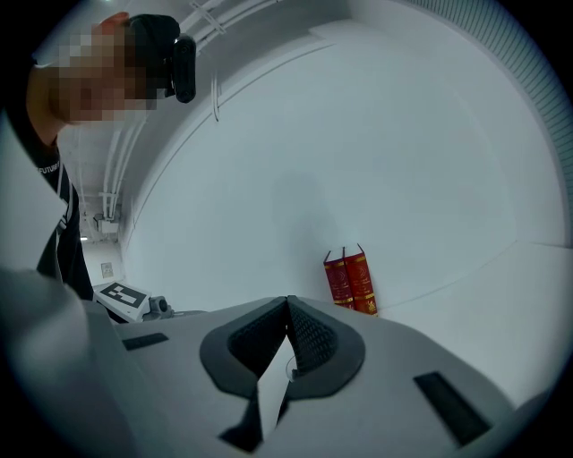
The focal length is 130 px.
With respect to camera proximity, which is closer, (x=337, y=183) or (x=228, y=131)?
(x=337, y=183)

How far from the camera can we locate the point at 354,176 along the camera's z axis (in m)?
0.42

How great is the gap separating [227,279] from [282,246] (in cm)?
37.3

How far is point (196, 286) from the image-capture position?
78.7cm

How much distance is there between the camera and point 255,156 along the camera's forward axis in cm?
57.5

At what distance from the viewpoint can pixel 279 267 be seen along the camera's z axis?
0.54 meters

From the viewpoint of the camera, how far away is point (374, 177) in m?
0.40

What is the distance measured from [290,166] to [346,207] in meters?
0.27

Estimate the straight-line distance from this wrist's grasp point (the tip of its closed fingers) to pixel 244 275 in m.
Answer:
0.56

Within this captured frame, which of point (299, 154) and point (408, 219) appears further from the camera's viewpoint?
point (299, 154)

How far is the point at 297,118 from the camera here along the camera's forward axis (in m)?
0.49

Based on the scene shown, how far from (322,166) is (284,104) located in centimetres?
40.2

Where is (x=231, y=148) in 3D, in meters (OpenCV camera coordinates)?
(-0.299, -0.439, 0.633)

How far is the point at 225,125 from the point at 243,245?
726 millimetres

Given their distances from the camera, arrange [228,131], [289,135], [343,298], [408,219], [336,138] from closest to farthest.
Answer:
[343,298] < [408,219] < [336,138] < [289,135] < [228,131]

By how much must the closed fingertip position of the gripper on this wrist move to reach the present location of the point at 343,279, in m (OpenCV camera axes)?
(0.138, 0.063, 0.186)

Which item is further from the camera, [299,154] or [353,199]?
[299,154]

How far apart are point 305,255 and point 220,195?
52.9cm

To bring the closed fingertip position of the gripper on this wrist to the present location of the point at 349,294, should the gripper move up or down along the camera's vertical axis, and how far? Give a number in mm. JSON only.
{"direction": "down", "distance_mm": 101}

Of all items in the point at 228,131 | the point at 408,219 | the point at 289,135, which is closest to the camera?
the point at 408,219

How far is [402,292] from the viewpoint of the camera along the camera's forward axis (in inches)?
14.30

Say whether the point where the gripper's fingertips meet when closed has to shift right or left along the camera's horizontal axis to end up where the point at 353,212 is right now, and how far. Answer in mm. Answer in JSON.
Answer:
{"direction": "right", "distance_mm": 231}

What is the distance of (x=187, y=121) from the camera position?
0.85 metres

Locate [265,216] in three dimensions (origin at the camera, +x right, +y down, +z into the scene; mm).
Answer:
(-91, -57, 561)

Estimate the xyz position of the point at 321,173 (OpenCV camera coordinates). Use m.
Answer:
(0.127, -0.205, 0.468)

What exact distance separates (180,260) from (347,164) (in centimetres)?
120.6

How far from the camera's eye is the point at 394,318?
36.9 centimetres
